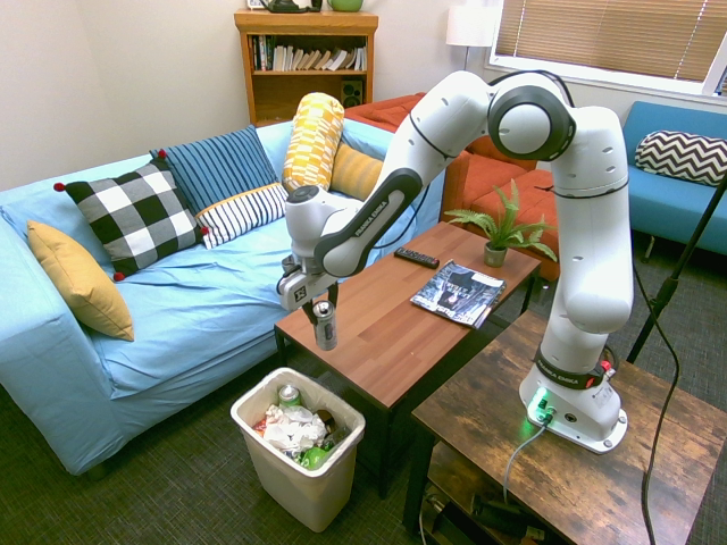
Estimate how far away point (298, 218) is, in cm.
87.8
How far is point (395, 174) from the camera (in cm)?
75.0
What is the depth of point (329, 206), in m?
0.88
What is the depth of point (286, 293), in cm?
95.3
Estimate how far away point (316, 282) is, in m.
1.01
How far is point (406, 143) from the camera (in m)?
0.75
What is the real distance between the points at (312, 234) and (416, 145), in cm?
27.8
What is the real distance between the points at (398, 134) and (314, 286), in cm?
39.4
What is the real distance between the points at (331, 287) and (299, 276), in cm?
12.0
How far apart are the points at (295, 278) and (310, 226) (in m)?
0.13
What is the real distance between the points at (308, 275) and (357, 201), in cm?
19.4
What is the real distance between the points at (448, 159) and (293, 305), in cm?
45.0
